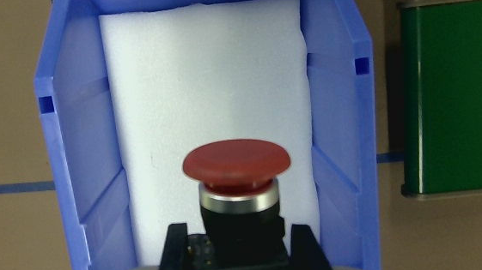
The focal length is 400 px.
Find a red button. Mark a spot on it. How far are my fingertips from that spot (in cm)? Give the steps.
Where the fingertips would meet: at (244, 245), depth: about 16.0 cm
Red button: at (237, 180), depth: about 15.3 cm
Forward = object depth - fingertip depth = 15.3 - 16.0 = -0.7 cm
Right of the fingertips: about -0.3 cm
Down from the fingertips: about -2.8 cm
Distance = sqrt(forward^2 + right^2 + down^2) = sqrt((-0.7)^2 + (-0.3)^2 + (-2.8)^2) = 2.9 cm
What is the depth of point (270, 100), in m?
0.340
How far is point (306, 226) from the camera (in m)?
0.153
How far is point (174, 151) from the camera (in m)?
0.348
